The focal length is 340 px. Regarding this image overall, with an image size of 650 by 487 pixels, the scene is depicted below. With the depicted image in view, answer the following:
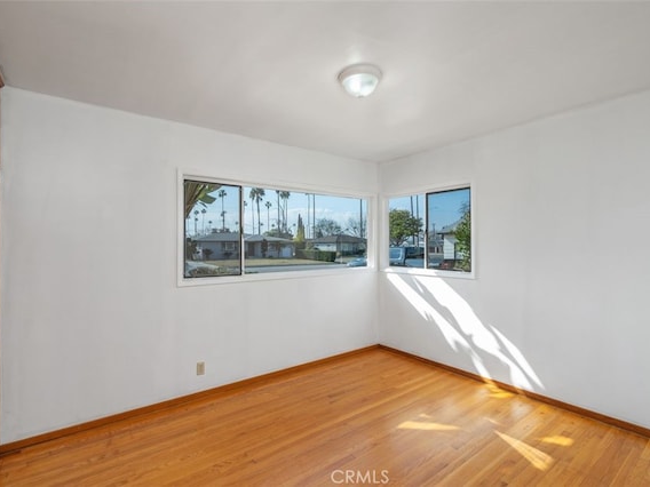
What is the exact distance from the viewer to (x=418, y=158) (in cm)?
418

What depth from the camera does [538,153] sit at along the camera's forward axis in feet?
10.1

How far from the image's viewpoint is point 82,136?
2642mm

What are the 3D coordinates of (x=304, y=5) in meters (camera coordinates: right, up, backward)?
(-0.09, 1.11, -1.60)

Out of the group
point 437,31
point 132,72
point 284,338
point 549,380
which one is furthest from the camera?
point 284,338

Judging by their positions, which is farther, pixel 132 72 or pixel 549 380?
pixel 549 380

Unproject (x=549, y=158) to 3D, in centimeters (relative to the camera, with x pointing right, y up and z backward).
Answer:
(196, 75, -300)

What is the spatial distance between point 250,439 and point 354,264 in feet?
8.45

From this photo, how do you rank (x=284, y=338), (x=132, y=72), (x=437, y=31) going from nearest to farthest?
1. (x=437, y=31)
2. (x=132, y=72)
3. (x=284, y=338)

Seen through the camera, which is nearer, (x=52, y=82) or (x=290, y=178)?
(x=52, y=82)

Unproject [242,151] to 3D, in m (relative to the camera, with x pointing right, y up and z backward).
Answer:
(-0.84, 0.94, -3.49)

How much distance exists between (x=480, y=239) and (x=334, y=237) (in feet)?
5.66

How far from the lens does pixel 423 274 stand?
161 inches

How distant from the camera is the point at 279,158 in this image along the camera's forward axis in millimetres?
3771

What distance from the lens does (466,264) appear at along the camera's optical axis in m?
3.76

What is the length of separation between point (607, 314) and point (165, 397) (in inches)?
146

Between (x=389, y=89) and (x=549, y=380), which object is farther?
(x=549, y=380)

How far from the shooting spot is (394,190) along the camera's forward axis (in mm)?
4493

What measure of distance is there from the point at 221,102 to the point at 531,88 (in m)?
2.30

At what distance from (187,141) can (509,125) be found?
118 inches

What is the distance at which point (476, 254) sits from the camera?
3565 mm

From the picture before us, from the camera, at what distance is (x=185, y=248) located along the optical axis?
3.21 metres

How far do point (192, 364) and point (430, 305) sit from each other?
262 cm
